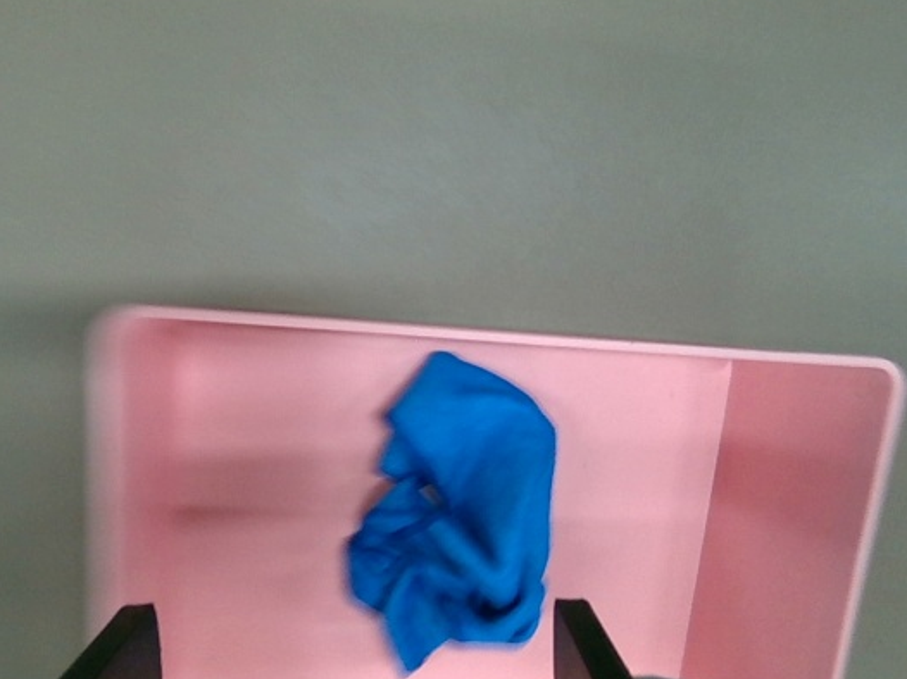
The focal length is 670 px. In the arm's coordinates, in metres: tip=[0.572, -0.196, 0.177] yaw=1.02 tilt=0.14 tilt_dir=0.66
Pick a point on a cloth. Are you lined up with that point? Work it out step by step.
Cloth: pixel (457, 505)
Going straight down, the gripper lands at: (330, 427)
Gap right in the picture ≈ 0.062 m
Gap up in the picture ≈ -0.038 m
Picture right, in the arm's axes = (cos(yaw), sin(yaw)) = (cos(1.02), sin(1.02)) = (0.523, 0.852)
Picture up, in the arm's axes = (-sin(yaw), cos(yaw)) = (-0.852, 0.523)
Move = gap right × picture right + gap up × picture up = 0.062 × (0.523, 0.852) + (-0.038) × (-0.852, 0.523) = (0.065, 0.033) m
Goal = tip + move = (0.572, -0.196) + (0.065, 0.033) = (0.637, -0.163) m
Distance to move = √(0.065² + 0.033²) = 0.073 m
Lined up (within 0.02 m)? 0.073 ≥ 0.02, so no
